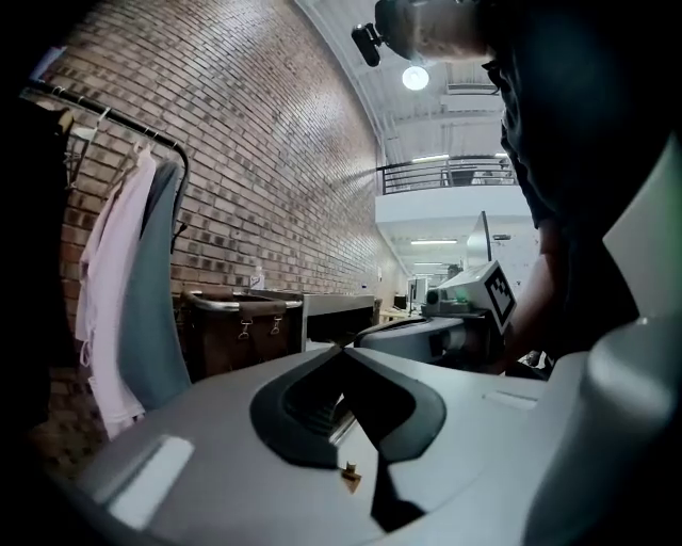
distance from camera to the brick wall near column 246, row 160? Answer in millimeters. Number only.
752
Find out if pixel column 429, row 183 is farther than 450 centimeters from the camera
No.
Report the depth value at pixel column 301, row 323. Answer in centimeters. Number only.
54.2
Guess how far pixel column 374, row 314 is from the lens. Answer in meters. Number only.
1.204
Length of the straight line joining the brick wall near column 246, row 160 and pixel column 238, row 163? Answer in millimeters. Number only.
68
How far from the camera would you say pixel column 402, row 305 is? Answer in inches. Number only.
193.7
